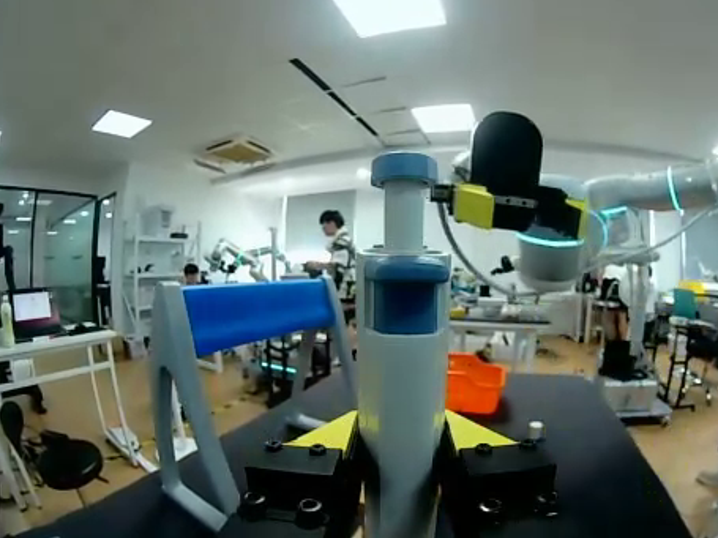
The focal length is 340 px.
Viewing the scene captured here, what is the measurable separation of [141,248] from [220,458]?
482.2 centimetres

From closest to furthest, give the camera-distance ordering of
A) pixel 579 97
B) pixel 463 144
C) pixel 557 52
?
pixel 557 52 → pixel 579 97 → pixel 463 144

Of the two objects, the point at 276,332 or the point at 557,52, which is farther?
the point at 557,52

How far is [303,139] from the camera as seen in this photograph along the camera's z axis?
3.902 meters

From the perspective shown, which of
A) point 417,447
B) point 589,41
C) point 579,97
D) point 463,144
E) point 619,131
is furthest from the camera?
point 463,144

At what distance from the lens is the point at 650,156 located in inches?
112.11

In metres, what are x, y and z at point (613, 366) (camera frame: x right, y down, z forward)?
(1.778, 0.678, 1.793)

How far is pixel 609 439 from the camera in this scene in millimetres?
401

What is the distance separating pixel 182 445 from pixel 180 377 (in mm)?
1775

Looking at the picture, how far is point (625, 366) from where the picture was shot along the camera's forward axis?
1.724m

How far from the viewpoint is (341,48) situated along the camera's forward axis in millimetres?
2075

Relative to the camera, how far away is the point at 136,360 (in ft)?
10.673

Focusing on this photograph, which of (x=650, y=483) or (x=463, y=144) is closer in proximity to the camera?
(x=650, y=483)

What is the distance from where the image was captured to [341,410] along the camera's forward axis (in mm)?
628

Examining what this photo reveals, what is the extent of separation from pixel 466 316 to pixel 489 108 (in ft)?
7.217

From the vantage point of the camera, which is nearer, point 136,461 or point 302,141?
point 136,461

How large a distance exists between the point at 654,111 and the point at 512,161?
3462 millimetres

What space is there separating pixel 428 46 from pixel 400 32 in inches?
10.48

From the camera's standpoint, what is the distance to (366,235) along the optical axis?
19.391 feet

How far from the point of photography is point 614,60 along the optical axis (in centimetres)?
157.7

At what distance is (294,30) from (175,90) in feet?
4.368

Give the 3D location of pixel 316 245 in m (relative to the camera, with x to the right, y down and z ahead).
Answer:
(-0.804, -0.446, 6.278)

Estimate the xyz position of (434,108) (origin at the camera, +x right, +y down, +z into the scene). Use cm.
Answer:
(68.3, -155.4, 289.1)
